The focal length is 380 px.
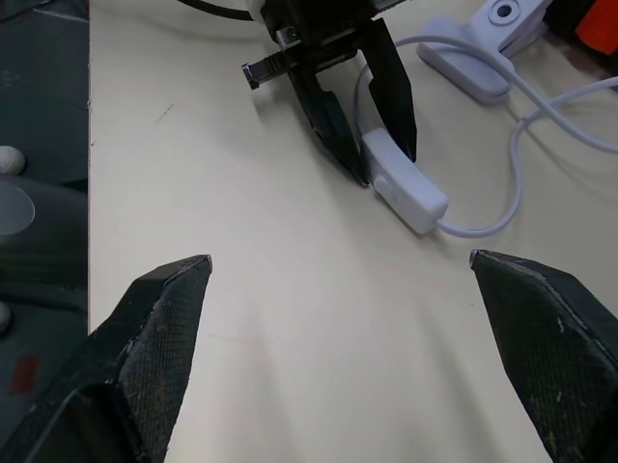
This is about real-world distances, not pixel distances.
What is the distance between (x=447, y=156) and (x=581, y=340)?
181 mm

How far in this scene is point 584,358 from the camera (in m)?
0.062

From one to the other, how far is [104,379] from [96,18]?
0.287m

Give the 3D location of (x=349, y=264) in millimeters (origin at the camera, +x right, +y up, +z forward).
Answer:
(23, -17, 192)

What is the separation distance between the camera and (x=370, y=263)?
0.635 ft

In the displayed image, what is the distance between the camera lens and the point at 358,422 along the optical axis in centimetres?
16.1

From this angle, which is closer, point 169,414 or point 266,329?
point 169,414

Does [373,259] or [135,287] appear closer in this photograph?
[135,287]

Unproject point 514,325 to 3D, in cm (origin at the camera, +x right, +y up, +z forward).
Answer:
(4.6, -2.1, 8.3)

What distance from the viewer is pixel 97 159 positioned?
20.9 cm

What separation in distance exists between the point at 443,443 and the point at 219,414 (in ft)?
0.311

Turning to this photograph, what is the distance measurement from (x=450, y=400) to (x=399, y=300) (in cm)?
4.9

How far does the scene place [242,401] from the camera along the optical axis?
0.529 feet

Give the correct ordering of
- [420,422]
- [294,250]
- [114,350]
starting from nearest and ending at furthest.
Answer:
[114,350], [420,422], [294,250]

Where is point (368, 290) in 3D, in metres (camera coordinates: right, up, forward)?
(0.031, -0.029, 0.187)

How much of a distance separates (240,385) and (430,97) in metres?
0.208

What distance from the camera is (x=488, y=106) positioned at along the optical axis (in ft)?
0.820

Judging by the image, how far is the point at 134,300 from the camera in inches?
2.85

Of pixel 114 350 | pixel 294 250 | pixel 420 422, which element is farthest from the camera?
pixel 294 250

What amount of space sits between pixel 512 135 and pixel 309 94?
134mm

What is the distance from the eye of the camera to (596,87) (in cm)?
25.2

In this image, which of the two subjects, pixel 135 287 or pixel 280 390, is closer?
pixel 135 287

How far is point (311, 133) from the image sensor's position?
0.747 feet
